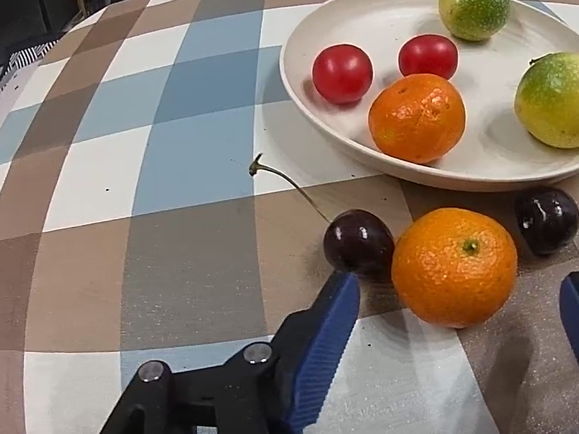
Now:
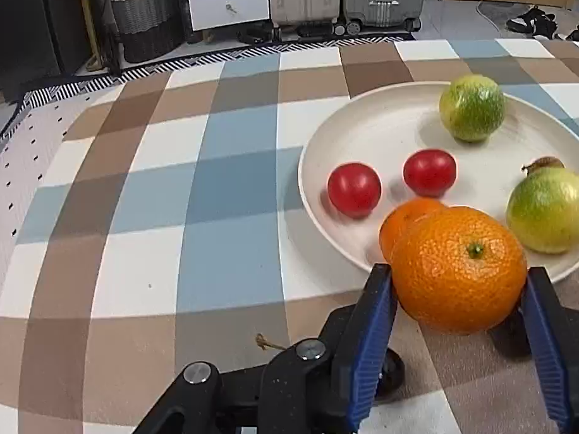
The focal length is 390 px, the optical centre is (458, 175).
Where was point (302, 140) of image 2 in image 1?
[287, 35]
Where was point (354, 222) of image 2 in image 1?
[341, 111]
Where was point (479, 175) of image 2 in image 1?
[482, 72]
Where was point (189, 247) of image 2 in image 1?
[155, 146]
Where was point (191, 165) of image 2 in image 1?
[166, 69]
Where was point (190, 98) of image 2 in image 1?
[171, 11]
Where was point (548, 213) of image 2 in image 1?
[564, 95]
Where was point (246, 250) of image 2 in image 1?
[216, 144]
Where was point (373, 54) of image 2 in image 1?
out of view
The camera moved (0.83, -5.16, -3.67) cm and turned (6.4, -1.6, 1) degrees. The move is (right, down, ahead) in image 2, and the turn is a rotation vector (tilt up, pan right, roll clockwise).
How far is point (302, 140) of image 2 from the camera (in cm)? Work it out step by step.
In image 1: (287, 35)
Lens distortion: too large to triangulate
Depth ≈ 38.0 cm
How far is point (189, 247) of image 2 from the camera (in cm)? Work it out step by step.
In image 1: (155, 146)
Lens distortion: too large to triangulate
Depth ≈ 26.0 cm
